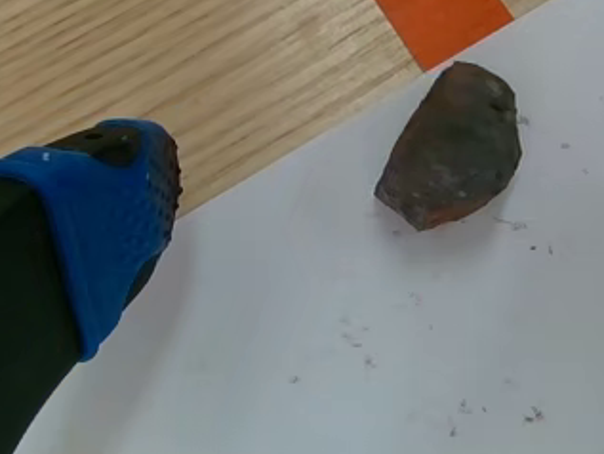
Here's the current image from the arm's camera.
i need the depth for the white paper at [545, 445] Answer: About 12.0 centimetres
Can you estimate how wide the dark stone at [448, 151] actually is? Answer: About 1.9 centimetres
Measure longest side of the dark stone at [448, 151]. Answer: About 2.7 centimetres
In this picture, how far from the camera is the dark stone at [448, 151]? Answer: About 11.1 centimetres
